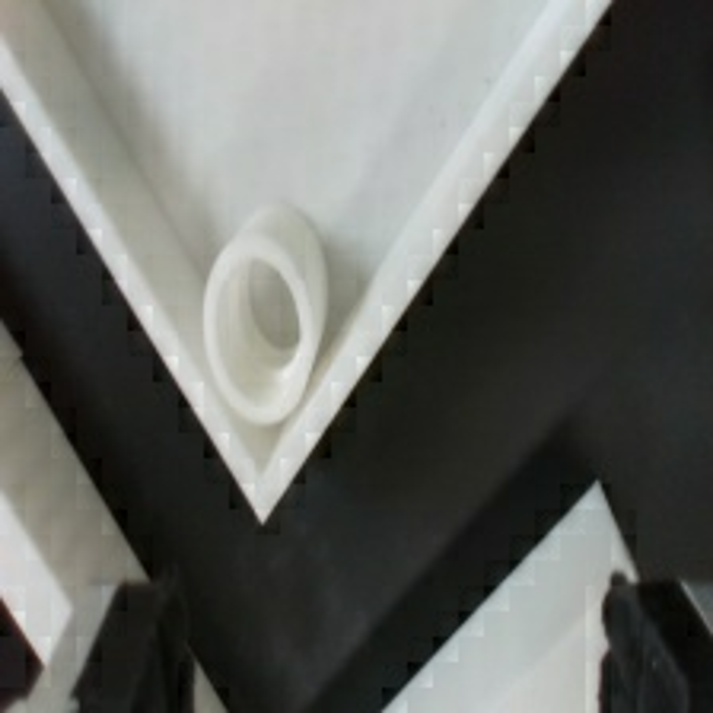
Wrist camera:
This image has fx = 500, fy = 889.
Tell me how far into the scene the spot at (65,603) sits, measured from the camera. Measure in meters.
~0.170m

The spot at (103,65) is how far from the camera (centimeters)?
~16.2cm

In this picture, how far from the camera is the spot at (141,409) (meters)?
~0.186m

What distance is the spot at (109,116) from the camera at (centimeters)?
~16.5cm

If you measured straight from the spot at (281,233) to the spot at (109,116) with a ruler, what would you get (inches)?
~2.6in

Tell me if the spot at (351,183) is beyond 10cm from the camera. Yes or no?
yes

